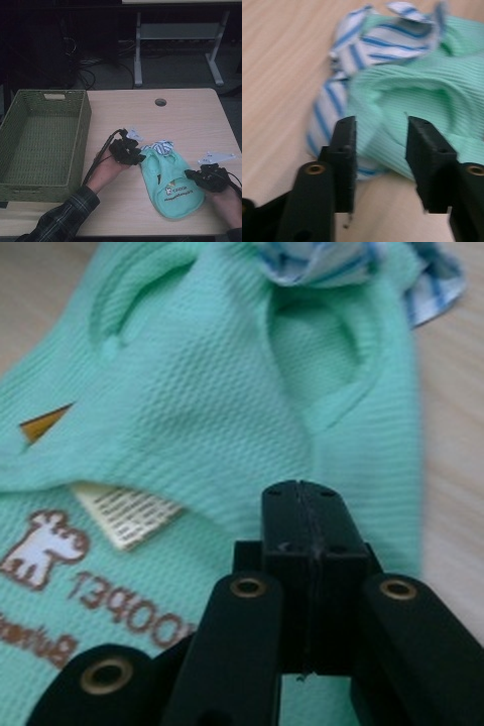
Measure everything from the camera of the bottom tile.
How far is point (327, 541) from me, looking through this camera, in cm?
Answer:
7.6
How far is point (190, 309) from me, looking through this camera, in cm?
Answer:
13.1
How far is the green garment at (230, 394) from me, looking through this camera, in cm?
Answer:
12.0
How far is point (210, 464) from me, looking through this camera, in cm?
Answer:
11.0
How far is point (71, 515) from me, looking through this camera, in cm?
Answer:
11.1
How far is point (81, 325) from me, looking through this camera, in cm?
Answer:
17.0
